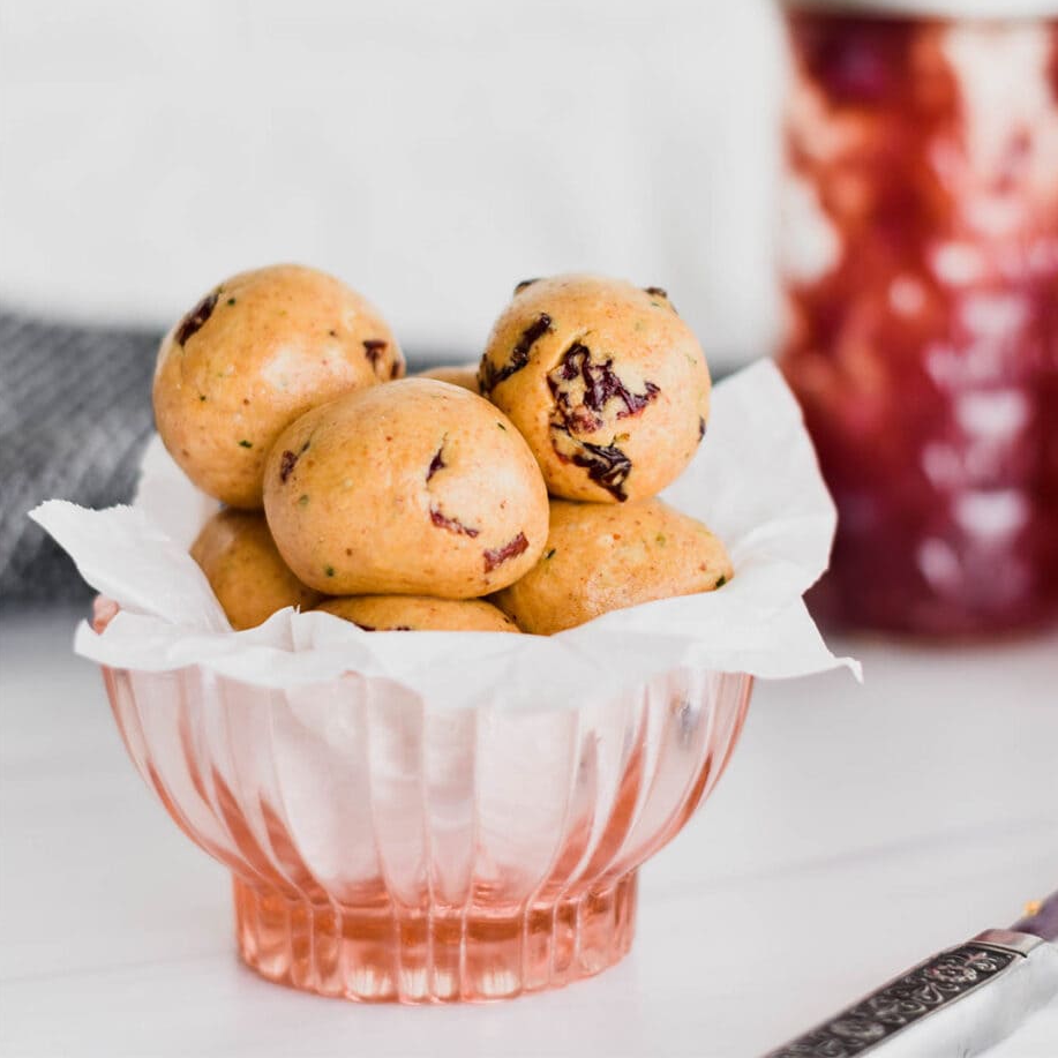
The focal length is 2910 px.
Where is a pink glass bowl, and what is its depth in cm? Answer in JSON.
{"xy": [426, 822], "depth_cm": 41.6}
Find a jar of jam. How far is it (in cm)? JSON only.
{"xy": [953, 259], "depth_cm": 60.6}
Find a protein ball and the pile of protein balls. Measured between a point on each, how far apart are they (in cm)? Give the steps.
Protein ball: pixel (405, 494), depth ≈ 41.3 cm
Pile of protein balls: pixel (436, 455), depth ≈ 41.5 cm
Gap in the image plane ≈ 0.7 cm
Depth gap = 41.5 − 41.3 = 0.2 cm
Straight-line distance = √(gap in the image plane² + depth gap²) = √(0.7² + 0.2²) = 0.7 cm
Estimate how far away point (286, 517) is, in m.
0.42
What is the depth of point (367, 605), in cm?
41.9
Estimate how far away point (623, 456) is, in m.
0.43
